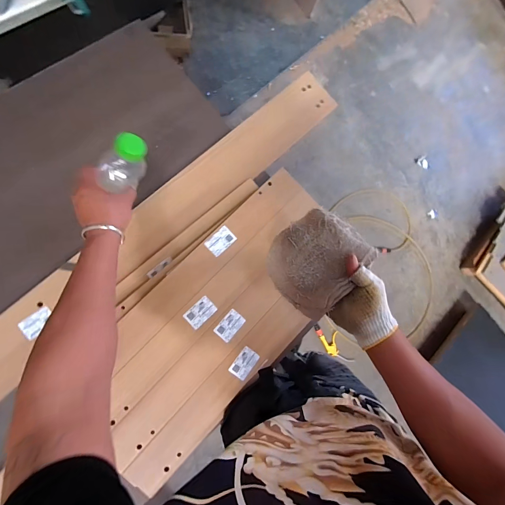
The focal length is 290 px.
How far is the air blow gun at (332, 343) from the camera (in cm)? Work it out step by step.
Endpoints: (314, 325), (354, 361)
Real size ≈ 26.3 cm
Apparent size = √((354 − 314)² + (361 − 325)²) = 54 px
Distance = focal length × real size / apparent size = 290 × 26.3 / 54 = 141.2 cm
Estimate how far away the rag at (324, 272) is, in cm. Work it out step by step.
Endpoints: (350, 224), (283, 296)
Real size ≈ 16.1 cm
Apparent size = √((350 − 283)² + (296 − 224)²) = 98 px
Distance = focal length × real size / apparent size = 290 × 16.1 / 98 = 47.6 cm
